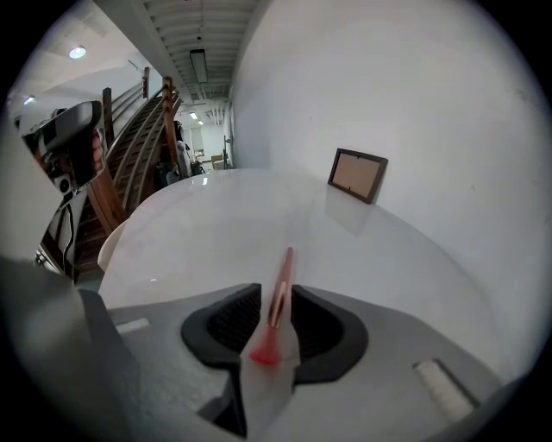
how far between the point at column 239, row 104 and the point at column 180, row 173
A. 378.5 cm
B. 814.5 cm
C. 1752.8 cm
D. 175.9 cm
D
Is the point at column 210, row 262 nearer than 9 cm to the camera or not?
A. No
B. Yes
A
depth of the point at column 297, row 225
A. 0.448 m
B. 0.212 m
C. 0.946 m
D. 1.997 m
B
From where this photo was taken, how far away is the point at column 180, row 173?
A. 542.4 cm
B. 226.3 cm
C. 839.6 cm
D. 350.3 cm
B
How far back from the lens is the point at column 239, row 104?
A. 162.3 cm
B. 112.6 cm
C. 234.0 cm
A
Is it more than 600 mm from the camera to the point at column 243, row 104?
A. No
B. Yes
B
